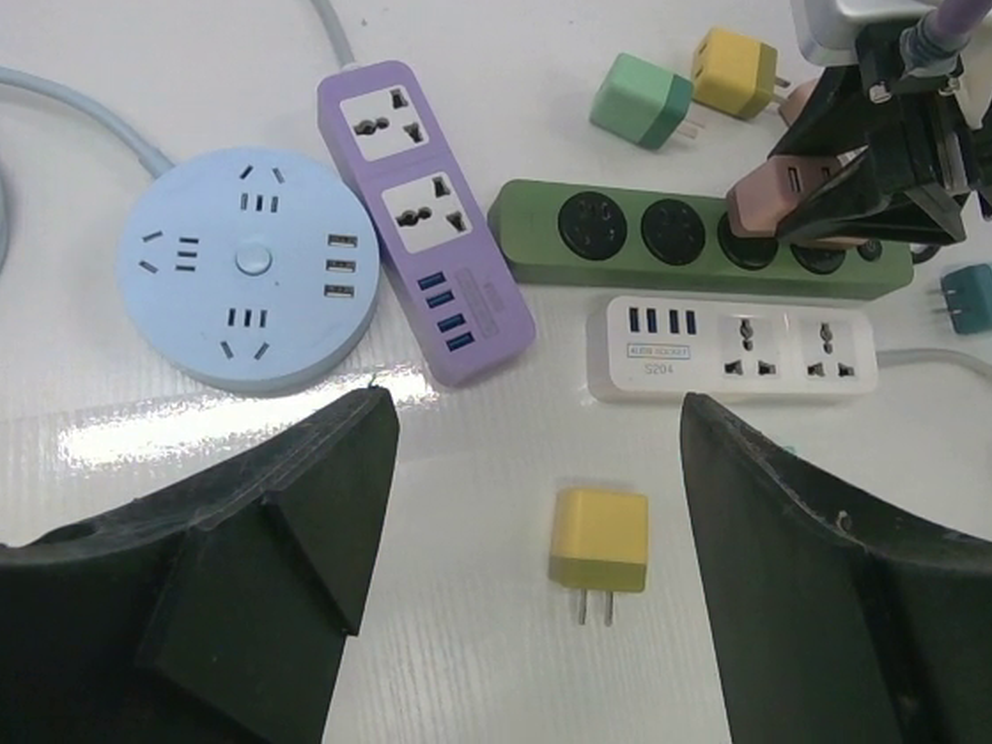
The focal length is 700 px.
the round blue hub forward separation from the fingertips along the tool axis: 125 mm
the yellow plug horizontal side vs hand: right
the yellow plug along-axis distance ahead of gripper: 41 mm
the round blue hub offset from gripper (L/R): left by 130 mm
